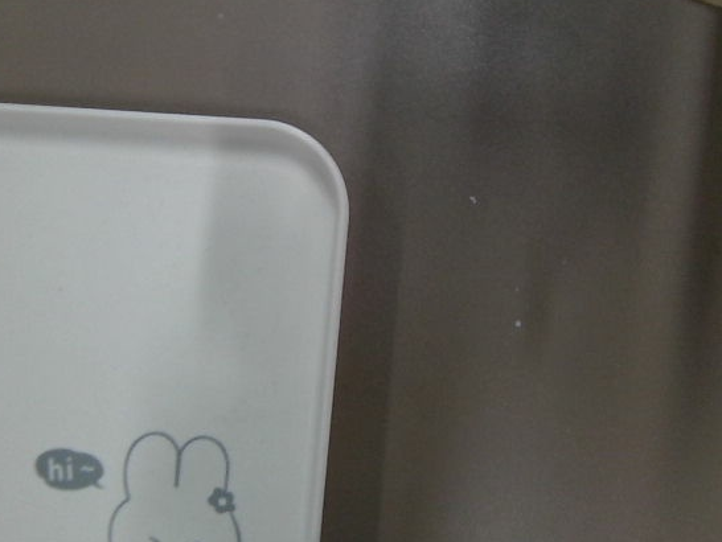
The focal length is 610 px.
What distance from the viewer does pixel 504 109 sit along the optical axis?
232mm

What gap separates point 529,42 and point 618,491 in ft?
0.554

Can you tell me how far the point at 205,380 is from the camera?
236mm

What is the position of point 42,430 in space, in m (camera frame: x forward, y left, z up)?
(0.241, 0.127, -0.064)

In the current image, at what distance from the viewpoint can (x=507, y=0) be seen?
23.3 cm

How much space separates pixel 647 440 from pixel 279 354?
139 millimetres

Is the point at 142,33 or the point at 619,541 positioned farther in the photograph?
the point at 142,33

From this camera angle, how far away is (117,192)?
24.1 centimetres

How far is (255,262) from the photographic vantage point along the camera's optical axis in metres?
0.236

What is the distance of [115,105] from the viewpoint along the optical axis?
9.60 inches

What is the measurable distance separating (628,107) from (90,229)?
0.211 m

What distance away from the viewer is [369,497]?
231 mm

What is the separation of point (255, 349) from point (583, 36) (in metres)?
0.171

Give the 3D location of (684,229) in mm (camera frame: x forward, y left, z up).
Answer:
(226, -117, 15)

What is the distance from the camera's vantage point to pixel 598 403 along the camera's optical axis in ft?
0.741

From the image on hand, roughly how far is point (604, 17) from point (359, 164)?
106 millimetres

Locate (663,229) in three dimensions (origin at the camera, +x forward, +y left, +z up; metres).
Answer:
(0.226, -0.110, 0.015)

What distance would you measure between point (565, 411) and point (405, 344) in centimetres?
6.3

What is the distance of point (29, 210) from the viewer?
0.244 meters
